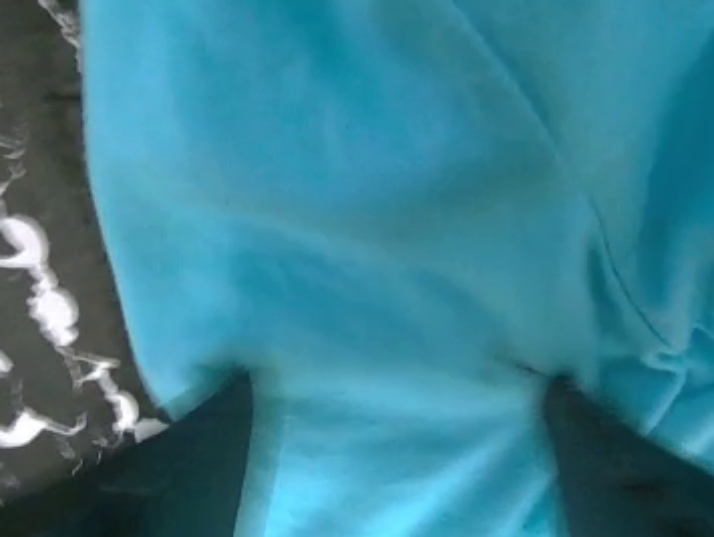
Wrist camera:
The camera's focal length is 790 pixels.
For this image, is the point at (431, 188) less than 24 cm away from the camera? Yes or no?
Yes.

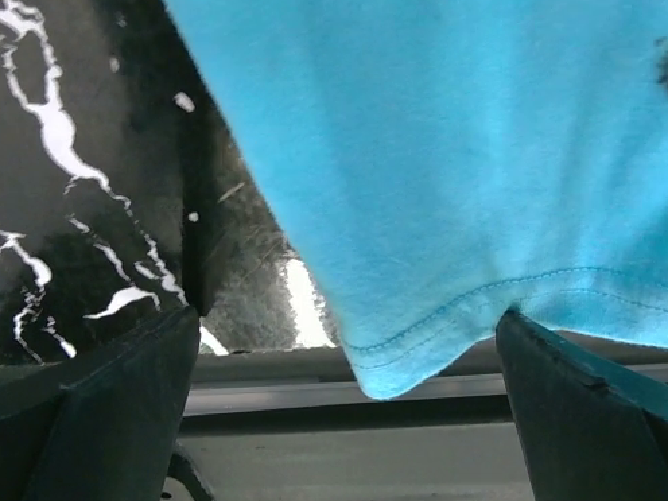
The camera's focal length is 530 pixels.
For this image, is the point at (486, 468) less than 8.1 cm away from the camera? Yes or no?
No.

